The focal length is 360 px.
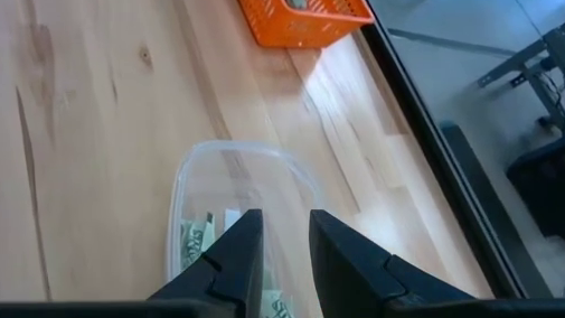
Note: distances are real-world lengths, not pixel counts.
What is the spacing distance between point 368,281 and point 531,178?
2.608 meters

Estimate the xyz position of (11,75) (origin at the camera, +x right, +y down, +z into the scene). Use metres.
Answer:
(-0.161, -0.050, 0.207)

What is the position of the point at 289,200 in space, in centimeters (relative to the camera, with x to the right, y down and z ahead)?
(0.5, 3.2, 27.5)

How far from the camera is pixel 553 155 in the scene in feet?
7.030

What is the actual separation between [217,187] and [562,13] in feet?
17.063

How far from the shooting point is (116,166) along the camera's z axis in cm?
21.7

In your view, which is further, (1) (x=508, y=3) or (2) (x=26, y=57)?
(1) (x=508, y=3)

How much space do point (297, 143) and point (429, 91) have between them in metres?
2.220

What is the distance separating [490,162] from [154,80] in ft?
7.987

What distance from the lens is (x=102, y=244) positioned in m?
0.192

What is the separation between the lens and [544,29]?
12.469 feet

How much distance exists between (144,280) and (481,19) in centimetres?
392.8

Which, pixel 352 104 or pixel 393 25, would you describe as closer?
pixel 352 104

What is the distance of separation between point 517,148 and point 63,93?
290.9 centimetres

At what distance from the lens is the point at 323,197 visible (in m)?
0.296

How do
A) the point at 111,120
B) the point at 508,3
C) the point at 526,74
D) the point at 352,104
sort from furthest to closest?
the point at 508,3 → the point at 526,74 → the point at 352,104 → the point at 111,120

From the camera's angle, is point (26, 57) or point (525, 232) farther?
point (525, 232)

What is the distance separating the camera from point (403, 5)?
2.697m

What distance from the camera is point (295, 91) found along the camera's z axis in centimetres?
33.7

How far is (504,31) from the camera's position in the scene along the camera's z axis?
138.89 inches

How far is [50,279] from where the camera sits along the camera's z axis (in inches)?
6.80

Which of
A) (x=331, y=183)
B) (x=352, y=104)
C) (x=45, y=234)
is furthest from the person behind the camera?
(x=352, y=104)

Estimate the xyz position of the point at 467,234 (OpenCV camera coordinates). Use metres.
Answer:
(0.182, 0.075, 0.370)
